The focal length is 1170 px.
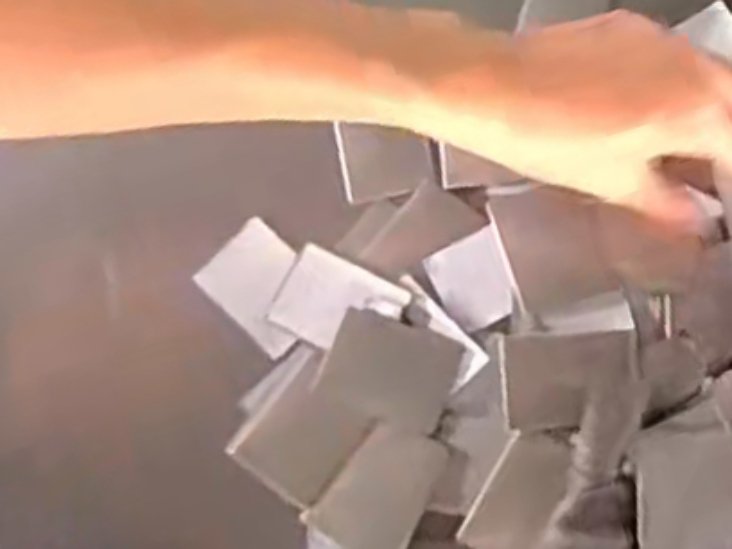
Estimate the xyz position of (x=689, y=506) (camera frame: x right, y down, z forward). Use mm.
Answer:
(109, 79, 388)

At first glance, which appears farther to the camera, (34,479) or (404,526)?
(34,479)

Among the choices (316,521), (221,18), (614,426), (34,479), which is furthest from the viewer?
(34,479)

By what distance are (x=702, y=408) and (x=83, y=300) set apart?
281 mm

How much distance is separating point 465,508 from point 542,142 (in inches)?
5.57

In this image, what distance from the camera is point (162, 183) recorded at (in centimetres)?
54.4

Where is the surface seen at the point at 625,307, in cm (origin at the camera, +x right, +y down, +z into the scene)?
(9.9, 1.3, 44.0)

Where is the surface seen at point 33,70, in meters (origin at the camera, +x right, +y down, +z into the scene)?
(-0.093, -0.059, 0.352)

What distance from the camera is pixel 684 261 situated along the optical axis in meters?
0.446

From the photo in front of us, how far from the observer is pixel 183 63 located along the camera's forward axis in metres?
0.359

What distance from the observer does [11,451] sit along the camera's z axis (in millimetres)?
534

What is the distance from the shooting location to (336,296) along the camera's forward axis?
45.7cm

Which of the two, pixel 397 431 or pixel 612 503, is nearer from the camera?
pixel 612 503

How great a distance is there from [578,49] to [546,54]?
0.037 ft

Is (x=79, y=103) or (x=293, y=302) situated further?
(x=293, y=302)

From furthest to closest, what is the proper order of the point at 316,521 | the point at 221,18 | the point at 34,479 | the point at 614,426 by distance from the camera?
the point at 34,479, the point at 316,521, the point at 614,426, the point at 221,18

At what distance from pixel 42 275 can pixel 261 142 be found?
4.26 inches

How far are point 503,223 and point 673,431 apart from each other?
4.28 inches

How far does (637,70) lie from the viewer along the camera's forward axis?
1.241 feet

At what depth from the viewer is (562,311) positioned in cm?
44.3

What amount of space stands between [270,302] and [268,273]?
1.1 centimetres

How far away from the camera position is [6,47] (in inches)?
13.61

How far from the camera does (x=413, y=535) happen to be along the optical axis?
436 millimetres
